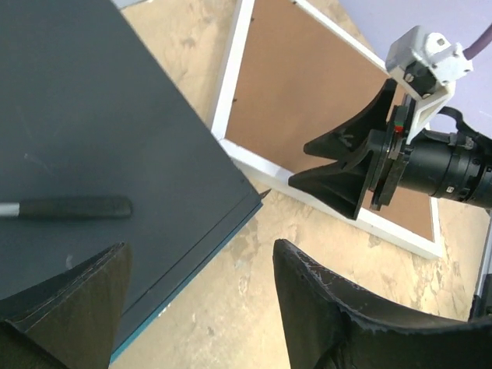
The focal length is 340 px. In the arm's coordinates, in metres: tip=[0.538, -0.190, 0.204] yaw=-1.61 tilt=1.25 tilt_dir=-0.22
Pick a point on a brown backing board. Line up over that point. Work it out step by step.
Brown backing board: at (310, 81)
Spot straight below the gripper: (123, 279)
Offset right in the picture: about 0.251 m
Offset up in the picture: about 0.306 m
Picture right, in the arm's axes = (cos(yaw), sin(yaw)) = (cos(-1.61), sin(-1.61)) = (-0.039, -0.999)
Picture up, in the arm's axes = (-sin(yaw), cos(yaw)) = (0.999, -0.039)
Move = offset right * picture right + offset up * picture up = 0.251 * (-0.039, -0.999) + 0.306 * (0.999, -0.039) = (0.296, -0.263) m
New position = tip + move = (0.538, -0.190) + (0.296, -0.263) = (0.834, -0.453) m
Length of the move = sqrt(0.296^2 + (-0.263)^2) = 0.396 m
Lined up before moving (within 0.02 m)? 0.396 >= 0.02, so no
